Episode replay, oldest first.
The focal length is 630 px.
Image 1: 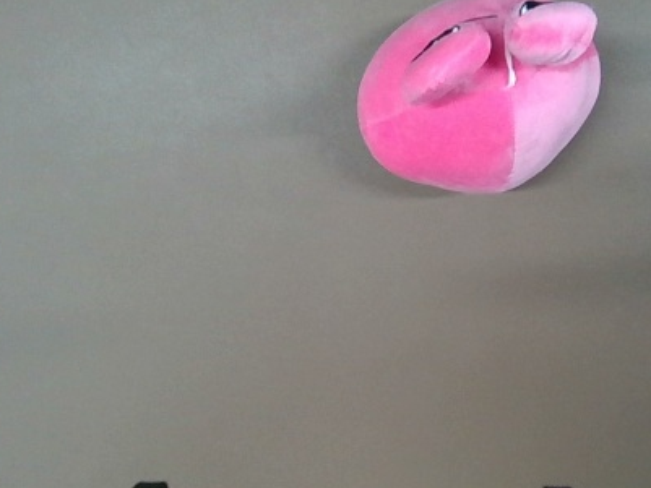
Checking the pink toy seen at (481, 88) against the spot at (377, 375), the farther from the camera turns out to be the spot at (377, 375).
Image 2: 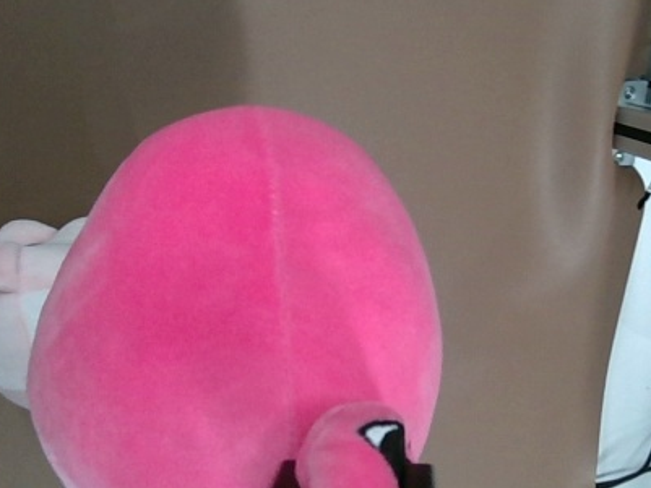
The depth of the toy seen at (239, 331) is 18 cm.
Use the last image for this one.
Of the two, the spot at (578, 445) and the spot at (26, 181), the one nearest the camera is the spot at (26, 181).
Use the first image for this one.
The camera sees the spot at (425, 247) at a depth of 59 cm.
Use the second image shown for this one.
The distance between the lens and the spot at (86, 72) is 45 cm.
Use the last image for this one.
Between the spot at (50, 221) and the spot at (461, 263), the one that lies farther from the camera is the spot at (461, 263).
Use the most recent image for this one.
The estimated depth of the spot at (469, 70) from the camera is 52 cm.
